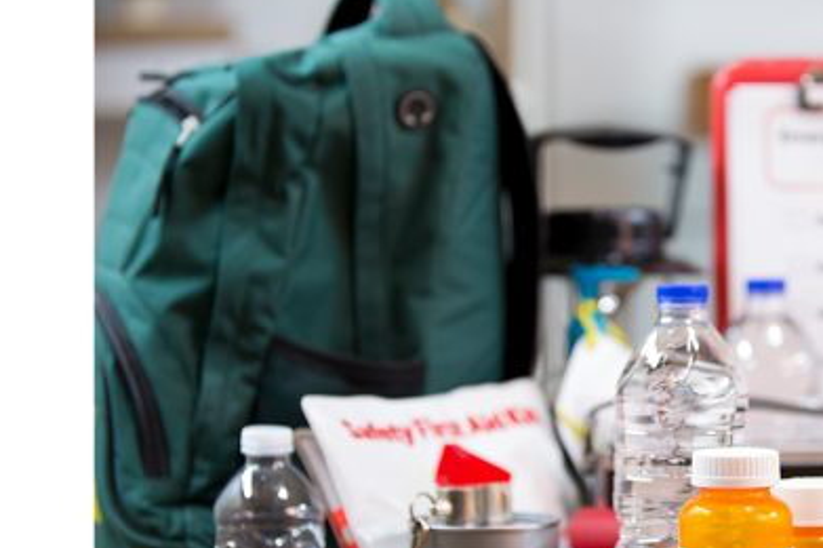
Seen from the camera, the white first aid pouch at (409, 464) lies at a depth of 0.969 m.
The vector from the white first aid pouch at (409, 464) to the water bottle at (661, 454) has a length of 0.144 m.
